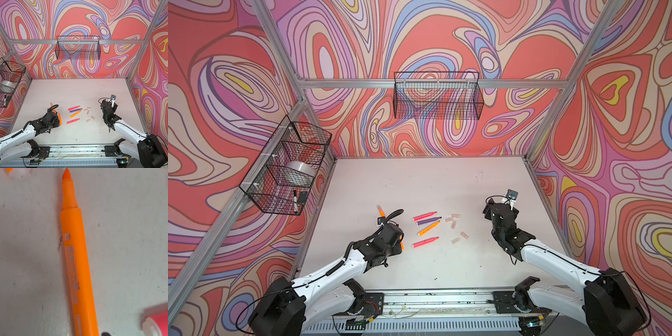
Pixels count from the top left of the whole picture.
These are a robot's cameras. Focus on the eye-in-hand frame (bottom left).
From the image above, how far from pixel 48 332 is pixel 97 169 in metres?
0.116

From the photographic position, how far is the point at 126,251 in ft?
0.500

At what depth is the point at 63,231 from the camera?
0.127 m

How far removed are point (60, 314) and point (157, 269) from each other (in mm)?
84

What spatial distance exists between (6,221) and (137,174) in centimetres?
10.6

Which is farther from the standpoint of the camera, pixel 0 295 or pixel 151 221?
pixel 151 221

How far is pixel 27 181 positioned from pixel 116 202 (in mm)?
68

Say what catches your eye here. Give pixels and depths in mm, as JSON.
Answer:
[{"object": "uncapped orange pen", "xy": [79, 277], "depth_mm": 127}]

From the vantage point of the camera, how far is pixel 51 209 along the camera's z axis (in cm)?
13.0

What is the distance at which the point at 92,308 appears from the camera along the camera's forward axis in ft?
0.431

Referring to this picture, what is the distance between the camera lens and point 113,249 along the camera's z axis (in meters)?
0.148

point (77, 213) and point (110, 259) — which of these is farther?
point (110, 259)

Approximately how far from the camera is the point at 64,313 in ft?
0.444

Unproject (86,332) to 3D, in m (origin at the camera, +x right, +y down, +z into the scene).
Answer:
(0.000, 0.049, 0.130)

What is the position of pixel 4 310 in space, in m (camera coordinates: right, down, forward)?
(-0.053, 0.036, 0.120)

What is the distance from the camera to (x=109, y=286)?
0.485 ft

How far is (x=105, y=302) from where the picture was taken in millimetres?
147
